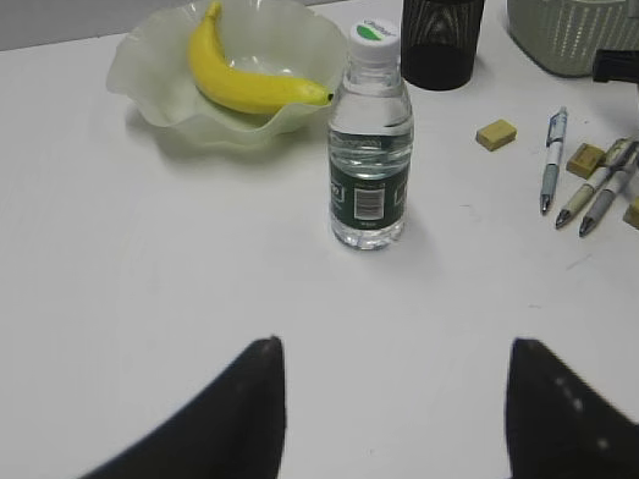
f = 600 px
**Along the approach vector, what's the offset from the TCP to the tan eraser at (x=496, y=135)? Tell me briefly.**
The tan eraser at (x=496, y=135): 17.0 in.

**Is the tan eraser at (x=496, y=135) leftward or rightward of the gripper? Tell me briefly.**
Should be right.

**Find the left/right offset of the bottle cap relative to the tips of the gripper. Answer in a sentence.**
It comes to 0.3 in to the left.

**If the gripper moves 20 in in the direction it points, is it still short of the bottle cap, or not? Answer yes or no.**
No.

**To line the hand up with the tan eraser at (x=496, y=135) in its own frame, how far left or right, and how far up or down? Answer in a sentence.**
It's 3.8 in to the right and 1.9 in down.

